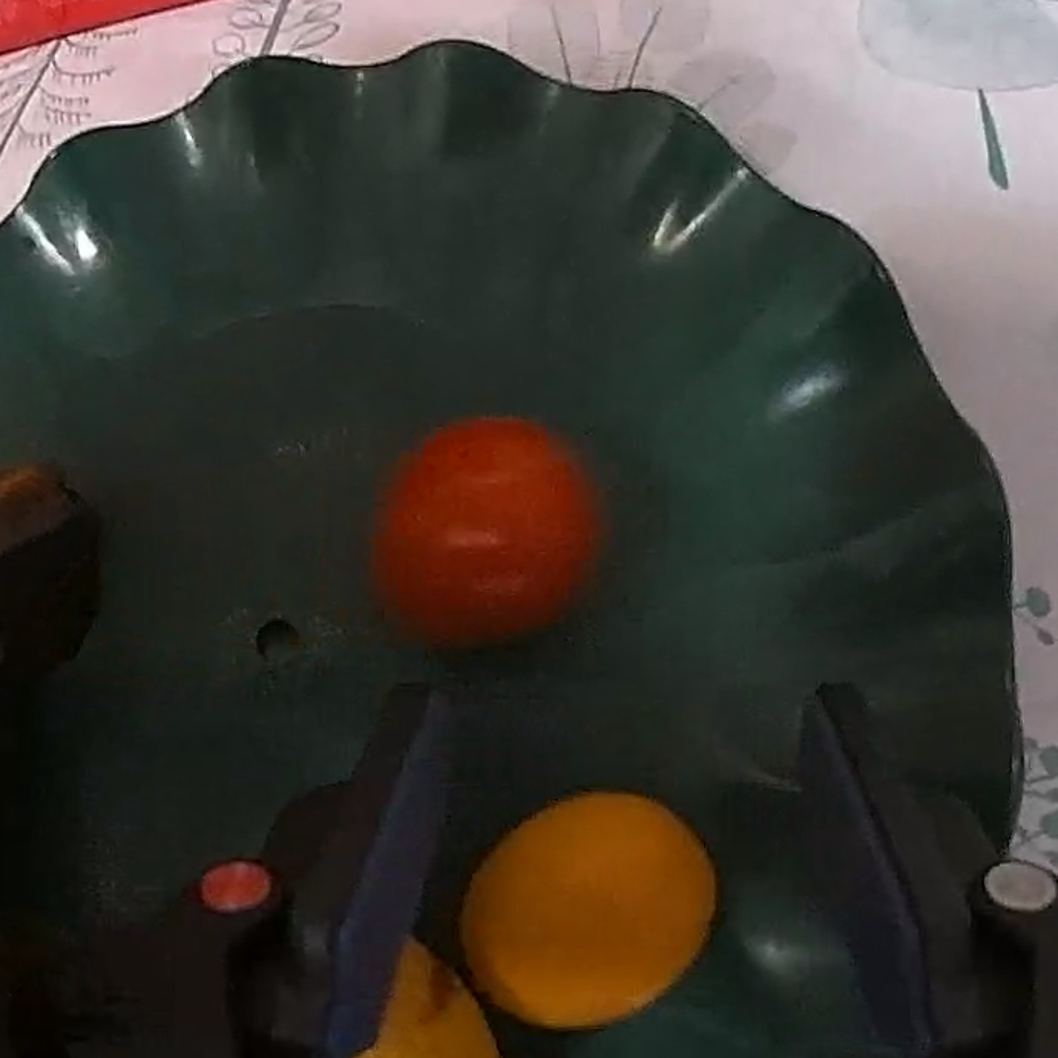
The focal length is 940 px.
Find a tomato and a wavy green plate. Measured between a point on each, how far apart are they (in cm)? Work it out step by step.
Tomato: at (486, 538), depth ≈ 12.9 cm
Wavy green plate: at (232, 302), depth ≈ 18.0 cm
Gap across the image ≈ 7.6 cm
Depth gap = 18.0 - 12.9 = 5.1 cm
Distance = sqrt(gap across the image^2 + depth gap^2) = sqrt(7.6^2 + 5.1^2) = 9.2 cm
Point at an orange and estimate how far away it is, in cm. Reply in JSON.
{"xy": [589, 911], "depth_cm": 11.1}
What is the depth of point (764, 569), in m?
0.15
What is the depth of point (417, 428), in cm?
16.8
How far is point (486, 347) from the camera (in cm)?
17.3
